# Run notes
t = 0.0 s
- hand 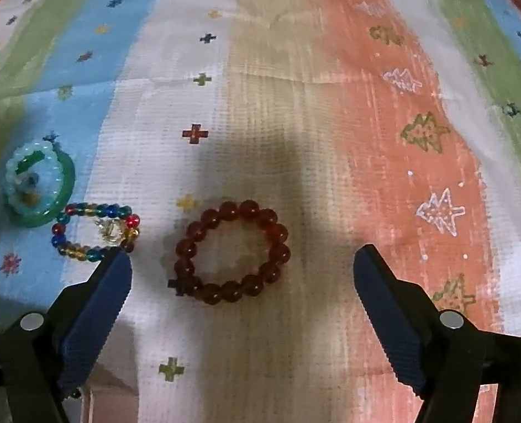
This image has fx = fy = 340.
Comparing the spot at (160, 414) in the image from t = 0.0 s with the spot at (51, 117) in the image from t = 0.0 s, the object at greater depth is the spot at (51, 117) in the image from t = 0.0 s.
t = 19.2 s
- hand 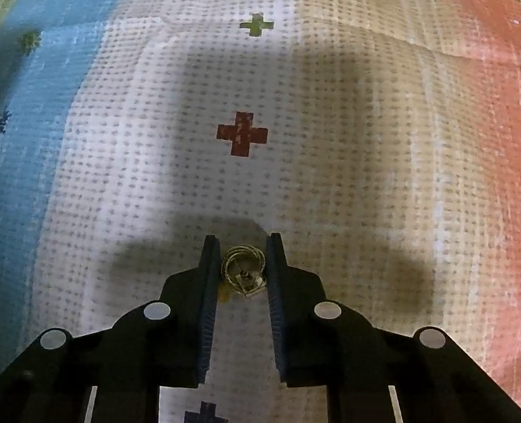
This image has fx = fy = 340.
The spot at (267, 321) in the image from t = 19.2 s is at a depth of 116 millimetres.
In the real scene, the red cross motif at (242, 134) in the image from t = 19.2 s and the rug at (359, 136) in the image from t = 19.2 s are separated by 47 millimetres, point to point.
